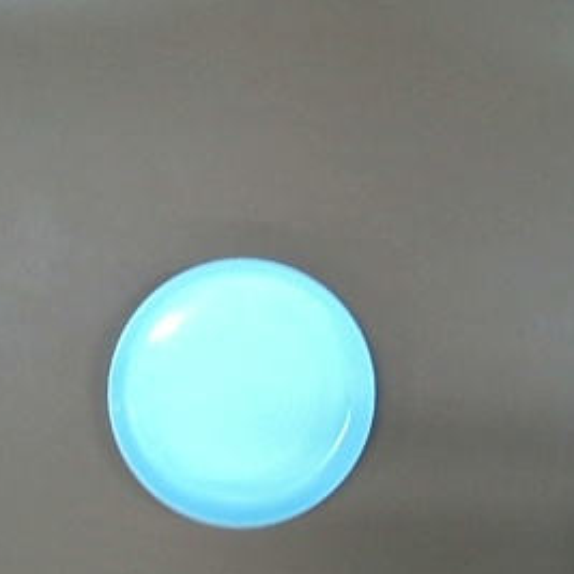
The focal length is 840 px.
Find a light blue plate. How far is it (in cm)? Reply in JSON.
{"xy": [239, 372], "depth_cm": 59.2}
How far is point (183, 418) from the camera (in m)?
0.591
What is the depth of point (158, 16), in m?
0.598
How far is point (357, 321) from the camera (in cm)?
59.9
